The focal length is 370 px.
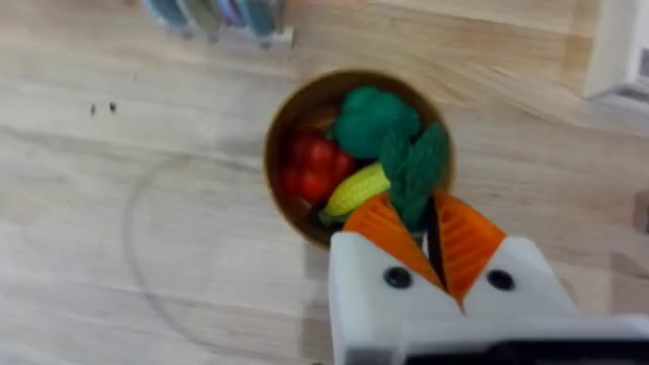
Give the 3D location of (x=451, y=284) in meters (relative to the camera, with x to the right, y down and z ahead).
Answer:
(0.042, 0.032, 0.120)

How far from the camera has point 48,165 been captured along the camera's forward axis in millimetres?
350

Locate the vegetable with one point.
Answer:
(418, 169)

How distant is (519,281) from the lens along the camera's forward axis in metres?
0.12

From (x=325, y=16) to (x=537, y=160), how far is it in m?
0.26

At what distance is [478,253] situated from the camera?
0.13 m

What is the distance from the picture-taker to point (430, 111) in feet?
0.89

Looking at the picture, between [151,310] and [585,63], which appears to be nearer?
[151,310]

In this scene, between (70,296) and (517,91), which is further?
(517,91)

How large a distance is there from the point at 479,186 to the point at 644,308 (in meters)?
0.21

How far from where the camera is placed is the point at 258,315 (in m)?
0.35

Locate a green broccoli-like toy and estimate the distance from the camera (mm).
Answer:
(370, 120), 257 mm

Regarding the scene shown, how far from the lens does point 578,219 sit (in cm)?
36.9

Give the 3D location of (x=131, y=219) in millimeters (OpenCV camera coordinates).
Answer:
(-181, 32, 350)

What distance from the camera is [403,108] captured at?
0.839ft

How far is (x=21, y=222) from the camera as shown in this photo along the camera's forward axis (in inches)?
13.62

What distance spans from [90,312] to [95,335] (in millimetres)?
21

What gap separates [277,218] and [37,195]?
227mm

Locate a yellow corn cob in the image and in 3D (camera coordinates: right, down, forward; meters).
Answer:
[357,190], at (0.027, 0.003, 0.282)
